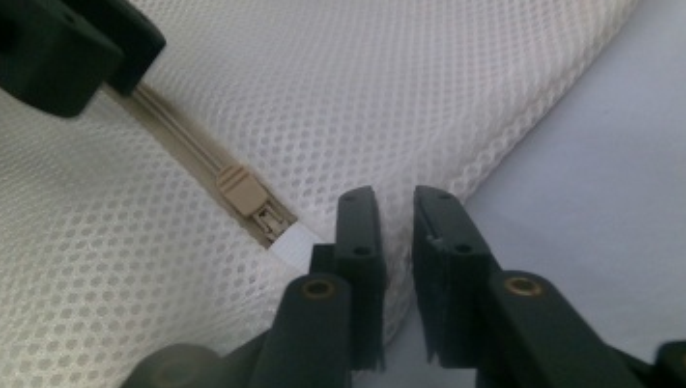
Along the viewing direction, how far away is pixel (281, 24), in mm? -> The camera is 174 millimetres from pixel (281, 24).
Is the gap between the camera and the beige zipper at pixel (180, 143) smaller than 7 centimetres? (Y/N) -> N
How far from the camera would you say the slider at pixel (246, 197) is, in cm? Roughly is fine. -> Somewhere near 11 centimetres.
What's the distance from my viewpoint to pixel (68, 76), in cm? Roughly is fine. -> Around 9 centimetres.
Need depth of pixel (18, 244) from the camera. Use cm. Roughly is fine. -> I'd estimate 11 centimetres.
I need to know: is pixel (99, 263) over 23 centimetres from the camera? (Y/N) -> N
